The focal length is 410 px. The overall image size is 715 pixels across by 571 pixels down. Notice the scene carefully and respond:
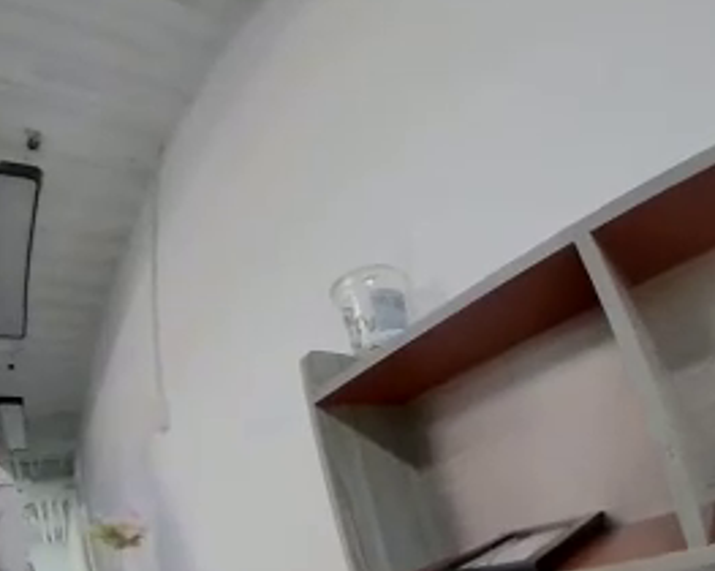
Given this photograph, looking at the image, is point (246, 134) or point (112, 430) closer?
point (246, 134)

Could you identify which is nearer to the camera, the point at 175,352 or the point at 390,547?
the point at 390,547

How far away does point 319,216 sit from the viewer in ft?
2.494

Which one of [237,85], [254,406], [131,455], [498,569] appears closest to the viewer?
[498,569]

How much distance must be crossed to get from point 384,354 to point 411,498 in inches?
7.80

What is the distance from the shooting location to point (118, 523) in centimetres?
110.4

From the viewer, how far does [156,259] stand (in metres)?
1.694

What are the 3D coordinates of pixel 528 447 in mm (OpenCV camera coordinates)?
(169, 155, 363)

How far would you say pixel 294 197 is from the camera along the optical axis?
849 millimetres

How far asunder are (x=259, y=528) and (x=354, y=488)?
0.486m

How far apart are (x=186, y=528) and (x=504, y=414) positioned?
1.136 meters

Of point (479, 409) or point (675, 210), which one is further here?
point (479, 409)

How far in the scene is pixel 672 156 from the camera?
0.330 metres

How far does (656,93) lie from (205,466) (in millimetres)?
1145

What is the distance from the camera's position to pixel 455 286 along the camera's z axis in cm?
48.9

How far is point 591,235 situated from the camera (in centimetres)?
24.5

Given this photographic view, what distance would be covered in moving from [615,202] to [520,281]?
0.280 feet

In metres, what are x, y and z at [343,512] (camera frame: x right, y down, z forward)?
(-0.021, 0.219, 0.368)

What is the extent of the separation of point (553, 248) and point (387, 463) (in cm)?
30.6

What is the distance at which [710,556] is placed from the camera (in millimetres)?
133

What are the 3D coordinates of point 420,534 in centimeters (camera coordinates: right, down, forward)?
(6.3, 27.8, 40.5)

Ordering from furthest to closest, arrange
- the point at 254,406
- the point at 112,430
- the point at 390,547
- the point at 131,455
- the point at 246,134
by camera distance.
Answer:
the point at 112,430 → the point at 131,455 → the point at 246,134 → the point at 254,406 → the point at 390,547

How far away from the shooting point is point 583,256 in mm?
243
